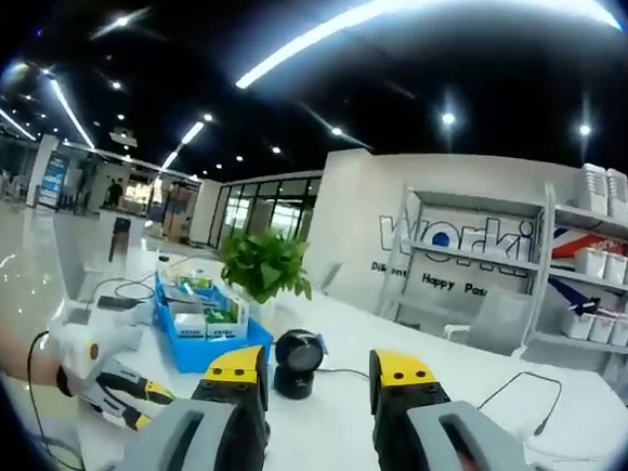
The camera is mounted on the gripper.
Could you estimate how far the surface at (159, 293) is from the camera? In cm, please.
about 51 centimeters
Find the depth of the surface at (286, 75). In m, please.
about 2.32 meters
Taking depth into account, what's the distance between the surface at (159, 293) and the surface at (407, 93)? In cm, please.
about 282 centimeters
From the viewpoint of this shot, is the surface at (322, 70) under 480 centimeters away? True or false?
true
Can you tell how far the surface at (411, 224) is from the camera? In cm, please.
about 258 centimeters
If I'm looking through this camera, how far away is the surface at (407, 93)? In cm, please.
about 211 centimeters
